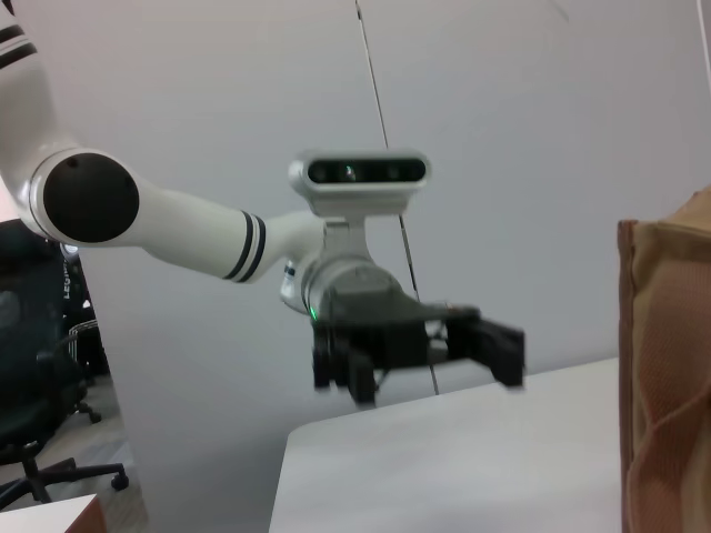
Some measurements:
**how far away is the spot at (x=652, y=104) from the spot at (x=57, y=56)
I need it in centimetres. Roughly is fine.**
The distance of the spot at (x=57, y=56) from the spot at (x=652, y=104) is about 70cm.

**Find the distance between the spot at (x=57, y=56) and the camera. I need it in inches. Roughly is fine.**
Seen from the camera, the spot at (x=57, y=56) lies at a depth of 31in.

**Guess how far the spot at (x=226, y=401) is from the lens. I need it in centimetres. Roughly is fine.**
In camera coordinates, the spot at (x=226, y=401) has a depth of 85cm.

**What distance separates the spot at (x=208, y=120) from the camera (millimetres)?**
The camera sees the spot at (x=208, y=120) at a depth of 799mm.

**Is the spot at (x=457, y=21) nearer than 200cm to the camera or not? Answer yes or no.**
yes

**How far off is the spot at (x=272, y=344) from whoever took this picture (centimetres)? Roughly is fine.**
Seen from the camera, the spot at (x=272, y=344) lies at a depth of 84cm.

